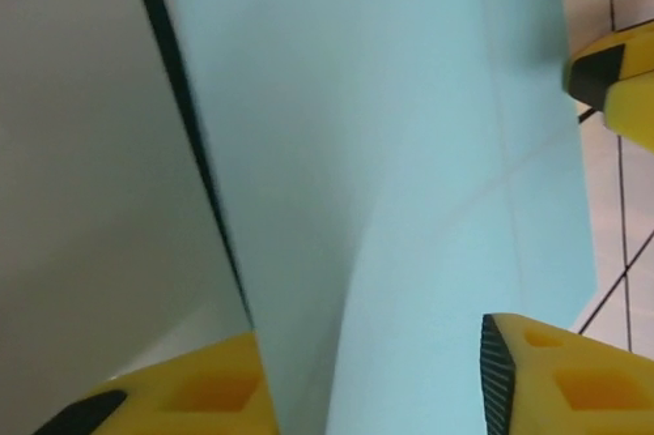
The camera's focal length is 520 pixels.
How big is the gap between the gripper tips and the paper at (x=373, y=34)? That's about 7.3 cm.
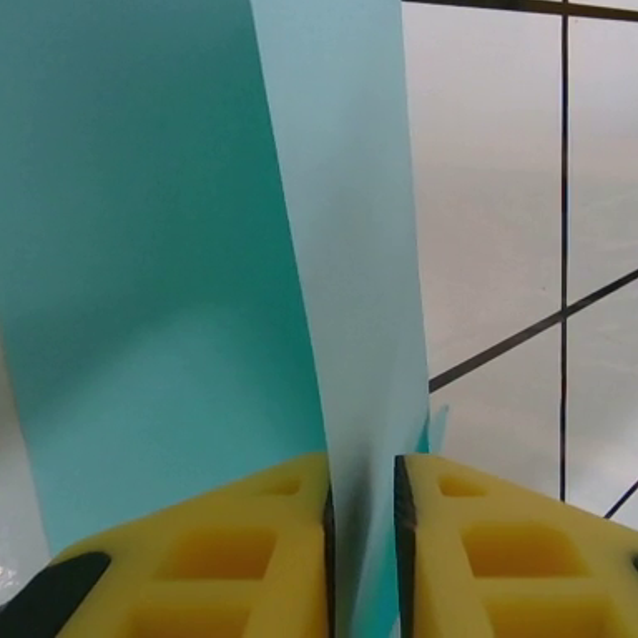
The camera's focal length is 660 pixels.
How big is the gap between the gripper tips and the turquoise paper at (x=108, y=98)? That's about 7.3 cm.
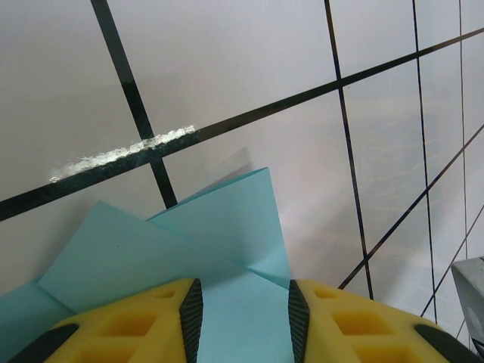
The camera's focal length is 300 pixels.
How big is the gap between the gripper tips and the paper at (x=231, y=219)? That's about 2.4 cm.
